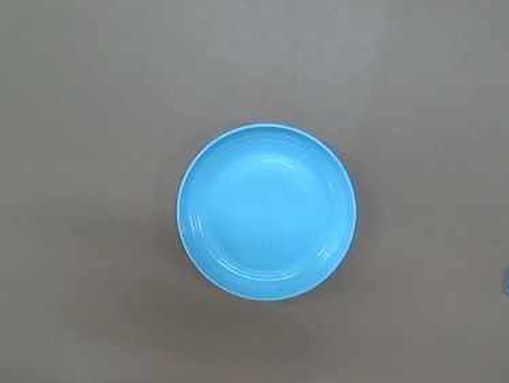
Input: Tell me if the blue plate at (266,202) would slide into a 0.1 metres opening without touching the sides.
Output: No.
